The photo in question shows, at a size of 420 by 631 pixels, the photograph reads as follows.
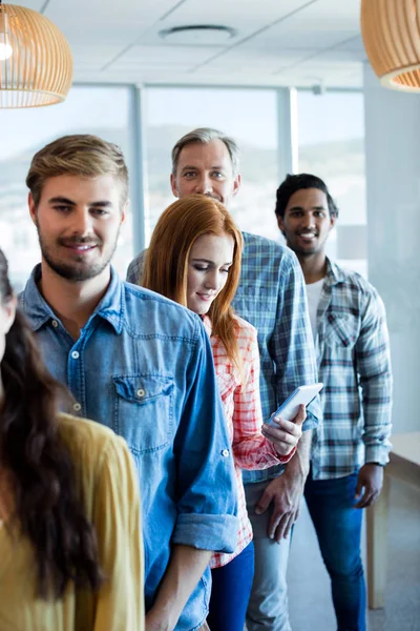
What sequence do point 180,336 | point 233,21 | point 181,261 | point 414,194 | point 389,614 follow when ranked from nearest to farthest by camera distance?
point 180,336 → point 181,261 → point 389,614 → point 233,21 → point 414,194

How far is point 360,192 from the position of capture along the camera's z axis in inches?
293

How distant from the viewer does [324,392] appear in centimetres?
290

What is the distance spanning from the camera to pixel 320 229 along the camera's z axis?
10.4ft

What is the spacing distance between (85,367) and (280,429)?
0.55 meters

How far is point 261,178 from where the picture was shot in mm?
7477

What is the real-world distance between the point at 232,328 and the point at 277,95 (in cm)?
581

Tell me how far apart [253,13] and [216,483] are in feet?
12.8

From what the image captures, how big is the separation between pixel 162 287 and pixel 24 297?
485 millimetres

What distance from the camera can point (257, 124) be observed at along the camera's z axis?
742 centimetres

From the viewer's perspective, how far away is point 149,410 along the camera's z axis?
57.1 inches

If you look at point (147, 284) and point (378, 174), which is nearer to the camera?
point (147, 284)

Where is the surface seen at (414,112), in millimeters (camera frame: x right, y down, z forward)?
(1431, -1423, 5883)

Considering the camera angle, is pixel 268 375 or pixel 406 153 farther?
pixel 406 153

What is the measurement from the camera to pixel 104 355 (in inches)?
57.0

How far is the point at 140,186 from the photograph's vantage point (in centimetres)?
714

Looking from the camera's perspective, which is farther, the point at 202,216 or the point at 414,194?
the point at 414,194

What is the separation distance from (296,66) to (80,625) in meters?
5.95

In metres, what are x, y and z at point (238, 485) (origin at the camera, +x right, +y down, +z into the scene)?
(0.07, 0.40, 1.98)

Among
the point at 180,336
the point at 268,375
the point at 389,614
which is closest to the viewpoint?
the point at 180,336

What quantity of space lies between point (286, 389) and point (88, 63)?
14.5ft

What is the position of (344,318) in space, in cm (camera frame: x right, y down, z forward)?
(47, 1, 293)

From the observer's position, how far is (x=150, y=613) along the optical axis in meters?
1.45
